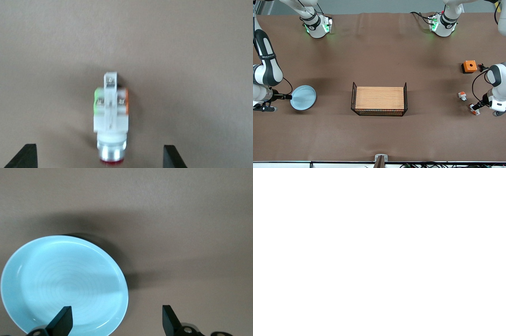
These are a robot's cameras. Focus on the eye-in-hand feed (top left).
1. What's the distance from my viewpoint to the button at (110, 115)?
Close to 19.1 cm.
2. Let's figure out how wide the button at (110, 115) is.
Around 3.1 cm, I'd say.
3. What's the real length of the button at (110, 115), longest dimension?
Roughly 8.4 cm.
